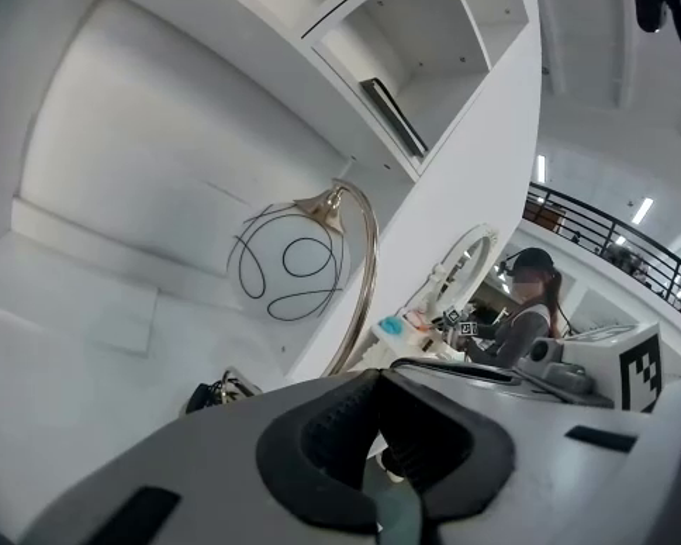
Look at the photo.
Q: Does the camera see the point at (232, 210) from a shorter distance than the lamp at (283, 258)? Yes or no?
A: no
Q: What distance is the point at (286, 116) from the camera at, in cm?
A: 41.1 cm
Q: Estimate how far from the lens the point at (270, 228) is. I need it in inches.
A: 7.4 in
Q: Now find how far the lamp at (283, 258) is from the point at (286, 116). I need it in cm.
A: 40.8 cm
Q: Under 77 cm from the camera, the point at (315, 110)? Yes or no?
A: yes
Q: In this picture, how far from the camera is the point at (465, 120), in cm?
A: 32.7 cm
